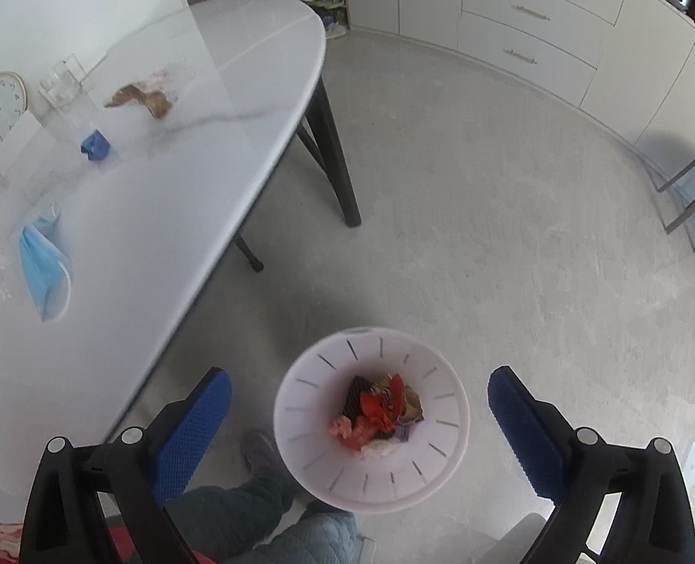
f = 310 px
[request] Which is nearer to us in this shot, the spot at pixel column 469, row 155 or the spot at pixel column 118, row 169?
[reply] spot at pixel column 118, row 169
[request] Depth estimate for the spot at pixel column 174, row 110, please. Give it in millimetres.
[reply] 304
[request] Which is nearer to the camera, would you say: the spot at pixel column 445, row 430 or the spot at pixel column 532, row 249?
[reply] spot at pixel column 445, row 430
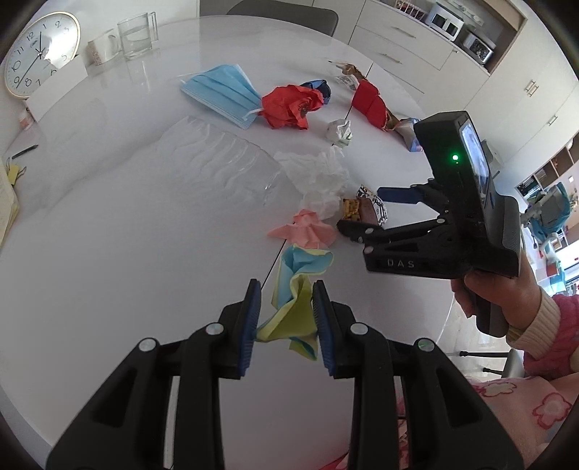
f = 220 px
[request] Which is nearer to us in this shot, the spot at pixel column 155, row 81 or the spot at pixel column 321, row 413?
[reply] spot at pixel column 321, row 413
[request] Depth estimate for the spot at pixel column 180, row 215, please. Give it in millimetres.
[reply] 208
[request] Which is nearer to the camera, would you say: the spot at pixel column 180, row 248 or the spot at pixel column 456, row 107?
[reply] spot at pixel column 180, row 248
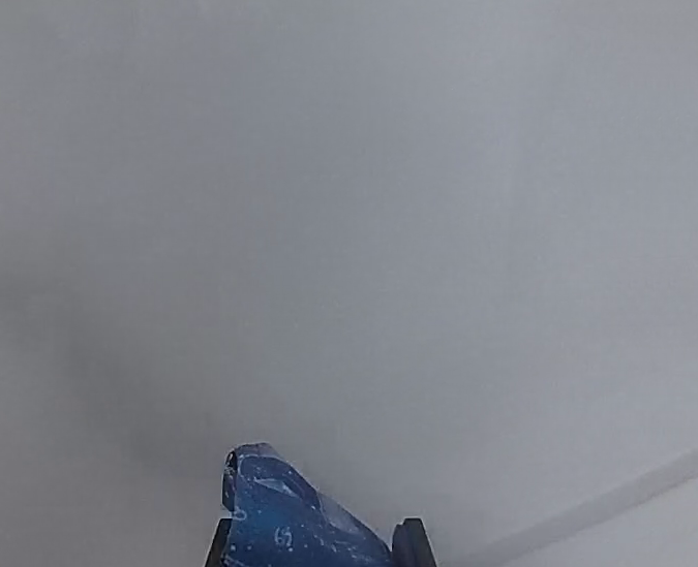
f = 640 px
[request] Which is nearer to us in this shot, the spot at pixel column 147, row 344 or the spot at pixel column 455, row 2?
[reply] spot at pixel column 147, row 344
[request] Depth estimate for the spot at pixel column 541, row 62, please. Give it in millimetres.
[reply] 296
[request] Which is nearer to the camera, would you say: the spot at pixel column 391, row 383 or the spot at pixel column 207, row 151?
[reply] spot at pixel column 391, row 383
